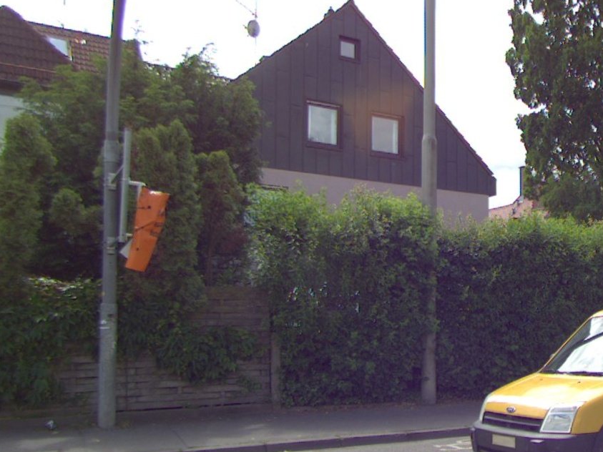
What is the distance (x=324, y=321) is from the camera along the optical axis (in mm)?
11483

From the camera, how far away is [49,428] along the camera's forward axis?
387 inches

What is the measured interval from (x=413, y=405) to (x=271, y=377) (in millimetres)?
2356

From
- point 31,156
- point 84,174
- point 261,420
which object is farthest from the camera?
point 84,174

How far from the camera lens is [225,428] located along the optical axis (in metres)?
9.57

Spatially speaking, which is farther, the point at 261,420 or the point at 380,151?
the point at 380,151

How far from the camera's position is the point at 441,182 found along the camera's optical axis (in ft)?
80.9

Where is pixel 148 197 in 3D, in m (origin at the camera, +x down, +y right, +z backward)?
(-0.31, -1.83, -9.38)

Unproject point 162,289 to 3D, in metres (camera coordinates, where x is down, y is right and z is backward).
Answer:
(0.95, -2.05, -11.34)

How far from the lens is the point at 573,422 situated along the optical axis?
5942 mm

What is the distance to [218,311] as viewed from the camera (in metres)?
11.7

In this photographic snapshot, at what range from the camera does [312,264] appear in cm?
1153

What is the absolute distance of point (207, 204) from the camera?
12071mm

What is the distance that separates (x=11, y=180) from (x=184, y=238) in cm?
225

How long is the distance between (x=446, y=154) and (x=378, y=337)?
14286 millimetres

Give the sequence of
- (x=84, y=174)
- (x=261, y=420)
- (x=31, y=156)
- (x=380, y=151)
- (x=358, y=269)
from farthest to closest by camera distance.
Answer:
(x=380, y=151) > (x=84, y=174) > (x=358, y=269) > (x=31, y=156) > (x=261, y=420)

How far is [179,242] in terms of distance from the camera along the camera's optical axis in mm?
10965

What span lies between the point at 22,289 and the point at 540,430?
764cm

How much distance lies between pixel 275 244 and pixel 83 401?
3563mm

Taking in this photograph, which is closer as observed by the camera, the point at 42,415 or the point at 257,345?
the point at 42,415

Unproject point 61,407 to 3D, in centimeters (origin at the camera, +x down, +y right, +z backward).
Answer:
(254, -339, -1088)

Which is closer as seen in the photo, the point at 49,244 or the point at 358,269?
the point at 358,269

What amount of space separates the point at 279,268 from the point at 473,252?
348 cm
